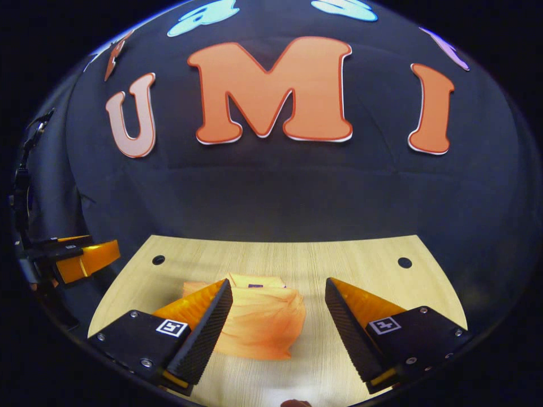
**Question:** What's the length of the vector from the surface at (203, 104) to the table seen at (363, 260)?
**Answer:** 64.3 cm

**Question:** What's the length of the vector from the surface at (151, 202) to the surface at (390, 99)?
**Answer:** 77.2 cm

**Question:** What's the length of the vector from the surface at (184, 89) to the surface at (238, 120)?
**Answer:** 17.1 cm

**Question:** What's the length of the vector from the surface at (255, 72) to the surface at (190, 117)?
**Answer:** 19.0 cm

